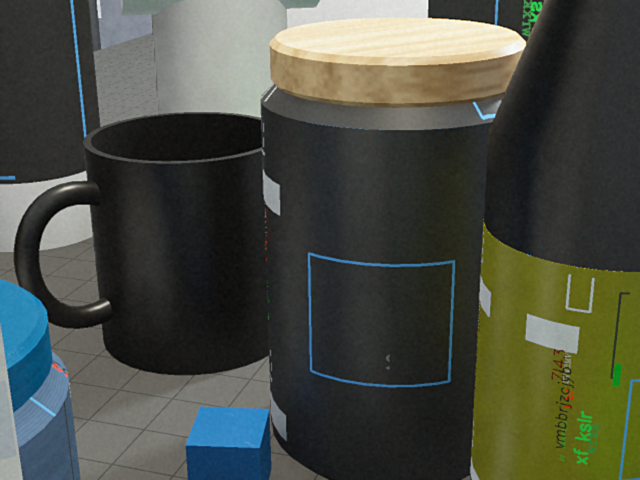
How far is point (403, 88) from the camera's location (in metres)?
0.278

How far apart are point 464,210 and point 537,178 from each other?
0.246 ft

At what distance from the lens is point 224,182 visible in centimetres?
38.4

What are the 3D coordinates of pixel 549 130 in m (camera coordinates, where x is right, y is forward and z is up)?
(0.051, 0.214, 0.024)

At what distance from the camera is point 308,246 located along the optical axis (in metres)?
0.304

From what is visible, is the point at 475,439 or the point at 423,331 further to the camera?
the point at 423,331

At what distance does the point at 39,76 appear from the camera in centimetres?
51.7

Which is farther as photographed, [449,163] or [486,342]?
[449,163]

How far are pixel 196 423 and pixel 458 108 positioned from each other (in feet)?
0.451

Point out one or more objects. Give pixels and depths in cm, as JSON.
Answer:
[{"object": "block", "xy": [229, 444], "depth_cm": 31.6}]

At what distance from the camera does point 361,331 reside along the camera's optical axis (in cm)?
30.4

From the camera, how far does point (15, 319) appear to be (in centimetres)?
23.9

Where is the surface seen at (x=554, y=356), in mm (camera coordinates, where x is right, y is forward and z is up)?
(55, 227, -27)

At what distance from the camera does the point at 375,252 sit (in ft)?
0.963

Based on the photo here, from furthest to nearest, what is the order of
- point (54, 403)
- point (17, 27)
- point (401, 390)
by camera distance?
point (17, 27), point (401, 390), point (54, 403)

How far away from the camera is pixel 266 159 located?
1.033ft

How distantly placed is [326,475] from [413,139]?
0.402ft

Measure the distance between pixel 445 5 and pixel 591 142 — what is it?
35.8 cm
